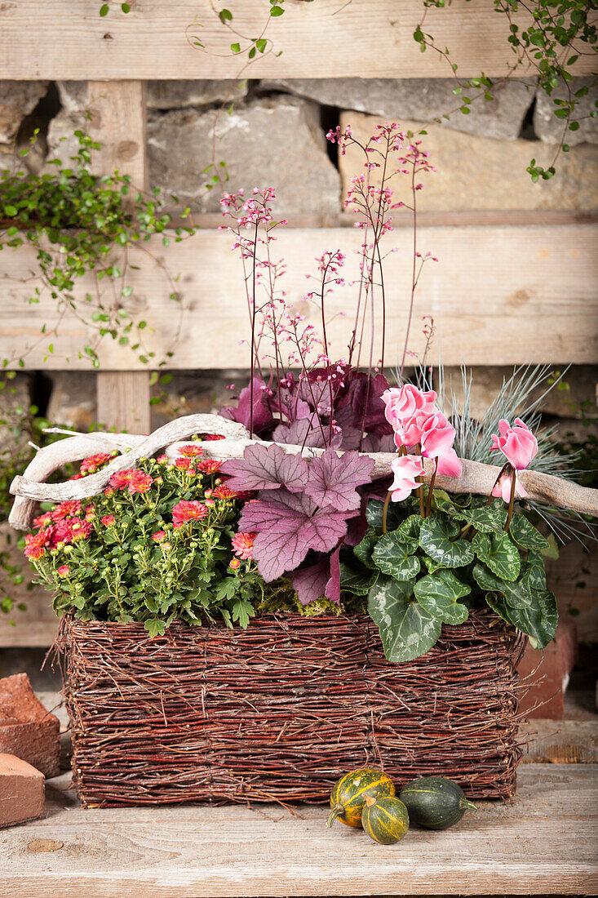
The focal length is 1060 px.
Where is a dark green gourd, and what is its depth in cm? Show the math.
Position in the image: (435, 802)
Edges: (399, 796), (476, 810)
Size in the image = √((476 − 399)² + (810 − 796)²) = 78 px
Actual size ≈ 6.7 cm
Depth = focal length × actual size ÷ size in the image = 1060 × 6.7 ÷ 78 = 91.1 cm
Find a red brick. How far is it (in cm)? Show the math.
Position in the image: (547, 674)
Edges: (533, 717), (567, 620)
Size in the image = √((567 − 533)² + (717 − 620)²) = 103 px
Actual size ≈ 11.4 cm
Depth = focal length × actual size ÷ size in the image = 1060 × 11.4 ÷ 103 = 117.3 cm
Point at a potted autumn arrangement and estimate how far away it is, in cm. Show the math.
Position in the image: (293, 560)
Edges: (217, 797), (427, 162)
Size in the image = √((427 − 217)² + (797 − 162)²) = 669 px
Actual size ≈ 59.5 cm
Depth = focal length × actual size ÷ size in the image = 1060 × 59.5 ÷ 669 = 94.3 cm
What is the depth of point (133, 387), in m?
1.34
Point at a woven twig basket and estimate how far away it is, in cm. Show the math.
Position in the image: (285, 710)
Edges: (70, 714), (516, 707)
Size in the image = √((516 − 70)² + (714 − 707)²) = 446 px
Actual size ≈ 39.7 cm
Depth = focal length × actual size ÷ size in the image = 1060 × 39.7 ÷ 446 = 94.4 cm
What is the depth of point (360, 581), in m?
0.92
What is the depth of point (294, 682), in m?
0.94
